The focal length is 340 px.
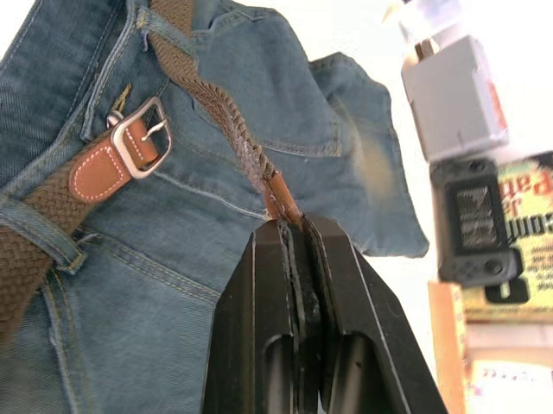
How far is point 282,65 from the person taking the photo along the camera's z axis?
0.370 m

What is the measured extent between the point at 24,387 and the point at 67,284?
0.050 m

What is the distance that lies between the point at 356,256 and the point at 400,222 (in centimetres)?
42.4

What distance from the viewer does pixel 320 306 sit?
0.210 feet

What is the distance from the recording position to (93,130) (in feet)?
0.649

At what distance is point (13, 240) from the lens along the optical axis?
0.161 meters

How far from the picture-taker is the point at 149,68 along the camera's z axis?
23.1 centimetres

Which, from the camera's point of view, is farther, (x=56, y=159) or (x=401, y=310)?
(x=56, y=159)

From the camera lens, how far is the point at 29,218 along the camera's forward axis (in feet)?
0.544

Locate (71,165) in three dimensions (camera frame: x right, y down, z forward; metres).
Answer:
(-0.108, -0.021, 0.180)

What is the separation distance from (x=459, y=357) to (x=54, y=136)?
50.2 centimetres

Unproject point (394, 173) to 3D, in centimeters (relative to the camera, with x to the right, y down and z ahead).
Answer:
(17.5, -4.5, 50.1)

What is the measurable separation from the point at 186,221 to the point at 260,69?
0.638 feet

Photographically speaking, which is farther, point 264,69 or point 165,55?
point 264,69

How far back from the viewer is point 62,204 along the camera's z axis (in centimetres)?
18.3

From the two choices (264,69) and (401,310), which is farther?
(264,69)

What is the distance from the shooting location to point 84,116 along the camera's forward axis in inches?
7.74

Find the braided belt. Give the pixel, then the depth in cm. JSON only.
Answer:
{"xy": [212, 107], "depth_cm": 14.7}
